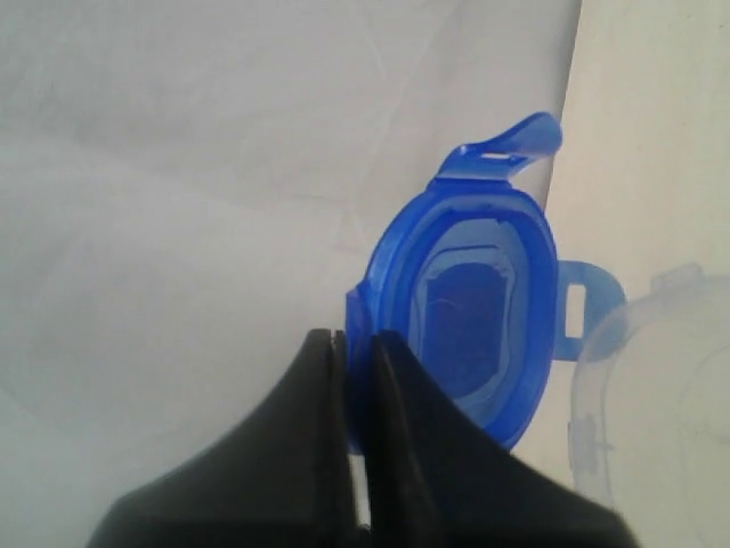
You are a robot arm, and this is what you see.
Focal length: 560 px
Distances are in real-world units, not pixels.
The distance of the spot at pixel x=210, y=376 from the spot at pixel x=215, y=292 is about 62 mm.
The scene depth at the spot at pixel x=311, y=32 is 481 mm.
Of the spot at pixel x=69, y=96 and the spot at pixel x=573, y=22, nearest the camera position is the spot at pixel x=69, y=96.
A string stretched from the spot at pixel x=57, y=275 to the spot at pixel x=573, y=22 would measure 526 mm.
